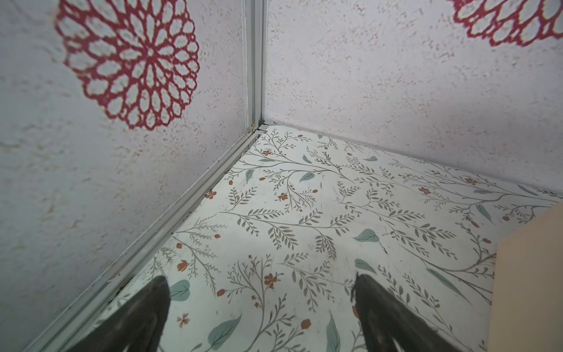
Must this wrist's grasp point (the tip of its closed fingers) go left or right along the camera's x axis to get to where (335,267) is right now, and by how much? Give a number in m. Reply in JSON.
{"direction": "right", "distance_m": 0.079}

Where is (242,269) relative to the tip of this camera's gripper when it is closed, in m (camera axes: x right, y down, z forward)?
(-0.024, 0.046, 0.120)

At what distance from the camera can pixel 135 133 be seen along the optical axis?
24.1 centimetres

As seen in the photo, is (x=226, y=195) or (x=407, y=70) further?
(x=407, y=70)

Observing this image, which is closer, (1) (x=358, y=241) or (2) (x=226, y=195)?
(1) (x=358, y=241)

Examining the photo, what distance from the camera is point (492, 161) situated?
35.5 centimetres

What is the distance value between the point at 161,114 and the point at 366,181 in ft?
1.05

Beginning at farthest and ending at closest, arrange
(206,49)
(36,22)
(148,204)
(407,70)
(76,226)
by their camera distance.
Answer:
1. (407,70)
2. (206,49)
3. (148,204)
4. (76,226)
5. (36,22)

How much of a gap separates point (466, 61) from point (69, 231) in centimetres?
57.1

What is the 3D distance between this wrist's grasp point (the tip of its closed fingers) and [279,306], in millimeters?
117

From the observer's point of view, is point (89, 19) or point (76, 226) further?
point (76, 226)

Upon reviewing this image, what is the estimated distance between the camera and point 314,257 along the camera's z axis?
0.22 meters

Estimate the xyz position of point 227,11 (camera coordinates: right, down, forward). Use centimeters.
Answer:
(-6.3, -25.6, 33.0)

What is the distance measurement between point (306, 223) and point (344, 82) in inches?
11.34

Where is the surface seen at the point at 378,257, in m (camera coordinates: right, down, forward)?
(0.131, 0.090, 0.224)

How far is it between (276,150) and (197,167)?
14.9 centimetres

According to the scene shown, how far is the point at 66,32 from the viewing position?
163mm

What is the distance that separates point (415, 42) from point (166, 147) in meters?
0.42

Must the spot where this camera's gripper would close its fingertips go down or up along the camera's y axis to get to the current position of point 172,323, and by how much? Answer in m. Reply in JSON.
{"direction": "down", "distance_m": 0.075}

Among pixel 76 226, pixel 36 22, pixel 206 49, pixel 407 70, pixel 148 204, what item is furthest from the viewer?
pixel 407 70

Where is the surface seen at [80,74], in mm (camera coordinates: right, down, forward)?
(-168, -86, 179)

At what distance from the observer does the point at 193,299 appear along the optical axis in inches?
7.58

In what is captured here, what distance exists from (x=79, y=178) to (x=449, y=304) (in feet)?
1.27

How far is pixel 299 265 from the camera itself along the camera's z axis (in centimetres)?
21.8

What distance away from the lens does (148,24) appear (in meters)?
0.22

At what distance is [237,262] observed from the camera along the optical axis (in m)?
0.22

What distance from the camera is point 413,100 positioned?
35.9 centimetres
